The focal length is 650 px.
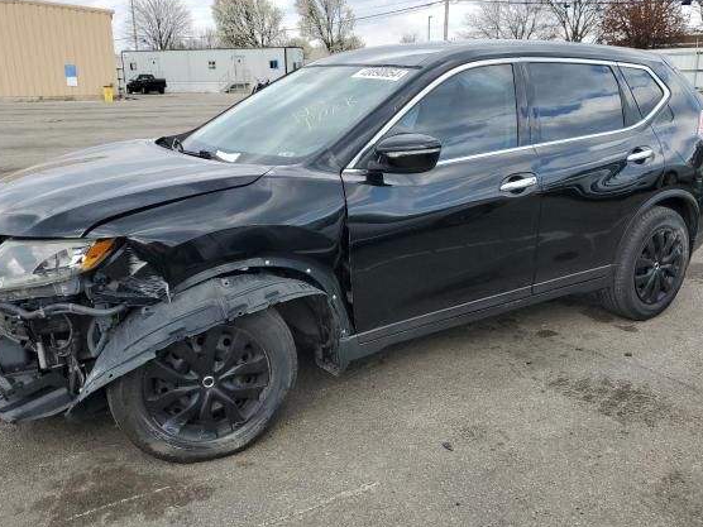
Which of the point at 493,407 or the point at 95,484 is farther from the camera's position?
the point at 493,407

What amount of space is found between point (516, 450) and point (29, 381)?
210 cm

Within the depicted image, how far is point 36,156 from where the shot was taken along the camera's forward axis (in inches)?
509

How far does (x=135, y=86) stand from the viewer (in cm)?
5170

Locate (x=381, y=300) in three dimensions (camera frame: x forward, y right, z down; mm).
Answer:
(3139, 142, 175)

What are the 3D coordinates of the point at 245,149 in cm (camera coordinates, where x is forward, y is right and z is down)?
(337, -55, -59)

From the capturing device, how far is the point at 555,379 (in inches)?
142

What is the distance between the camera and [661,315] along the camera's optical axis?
4530 millimetres

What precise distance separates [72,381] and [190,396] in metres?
0.47

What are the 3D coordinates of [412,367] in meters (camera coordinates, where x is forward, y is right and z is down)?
(3.76, 0.35, 0.59)

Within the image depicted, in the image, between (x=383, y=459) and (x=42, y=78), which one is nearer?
(x=383, y=459)

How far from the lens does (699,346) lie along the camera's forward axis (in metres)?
4.03

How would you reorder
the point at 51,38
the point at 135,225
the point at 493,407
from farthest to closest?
the point at 51,38, the point at 493,407, the point at 135,225

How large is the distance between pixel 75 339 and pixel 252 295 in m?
0.71

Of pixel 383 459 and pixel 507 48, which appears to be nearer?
pixel 383 459

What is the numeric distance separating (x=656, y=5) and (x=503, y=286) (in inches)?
2164

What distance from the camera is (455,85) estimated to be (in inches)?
132

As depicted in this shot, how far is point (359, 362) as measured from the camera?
151 inches

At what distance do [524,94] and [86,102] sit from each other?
127ft

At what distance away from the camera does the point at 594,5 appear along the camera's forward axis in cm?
6423

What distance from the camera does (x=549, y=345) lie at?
13.3ft

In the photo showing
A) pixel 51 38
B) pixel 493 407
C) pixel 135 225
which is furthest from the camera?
pixel 51 38

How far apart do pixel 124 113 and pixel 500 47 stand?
26072 millimetres
